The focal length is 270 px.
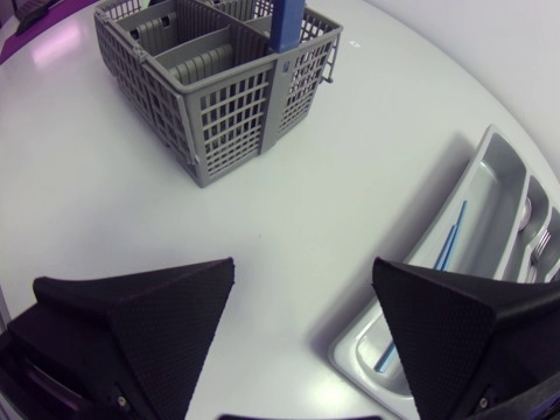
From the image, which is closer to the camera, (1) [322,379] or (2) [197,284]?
(2) [197,284]

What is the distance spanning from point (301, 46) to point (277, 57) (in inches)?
0.95

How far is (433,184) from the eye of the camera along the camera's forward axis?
0.273m

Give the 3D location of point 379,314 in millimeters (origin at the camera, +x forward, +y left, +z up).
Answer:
(168, -69, -75)

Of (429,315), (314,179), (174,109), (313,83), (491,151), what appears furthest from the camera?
(491,151)

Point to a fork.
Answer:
(539,246)

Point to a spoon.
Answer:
(524, 210)

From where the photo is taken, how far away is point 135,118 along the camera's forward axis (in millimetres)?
254

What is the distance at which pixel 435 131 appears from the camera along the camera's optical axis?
0.316 m

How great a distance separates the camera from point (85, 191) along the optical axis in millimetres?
211

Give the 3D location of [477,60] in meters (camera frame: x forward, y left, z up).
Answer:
(0.414, -0.452, 0.348)

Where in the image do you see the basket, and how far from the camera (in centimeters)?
[225,86], 14.0 centimeters

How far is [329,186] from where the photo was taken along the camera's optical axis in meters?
0.251

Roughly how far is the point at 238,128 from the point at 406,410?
0.822 ft

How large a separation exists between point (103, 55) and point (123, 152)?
0.124 m

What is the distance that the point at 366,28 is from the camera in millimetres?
423

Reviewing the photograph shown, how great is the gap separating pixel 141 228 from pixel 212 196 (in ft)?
0.231

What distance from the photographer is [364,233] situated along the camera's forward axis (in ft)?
0.771

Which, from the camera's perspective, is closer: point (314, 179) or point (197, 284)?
point (197, 284)

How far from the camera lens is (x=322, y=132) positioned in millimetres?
279

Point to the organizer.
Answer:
(475,175)

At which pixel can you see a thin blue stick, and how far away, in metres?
[448,247], 0.235 metres
